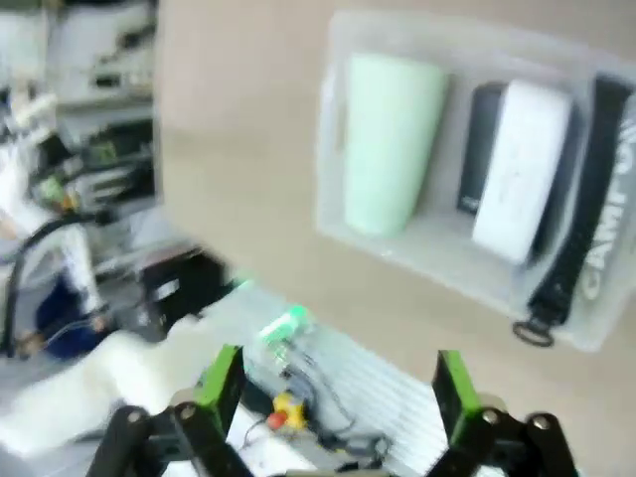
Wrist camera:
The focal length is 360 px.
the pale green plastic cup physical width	7.6 centimetres.
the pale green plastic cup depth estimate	26.4 centimetres.
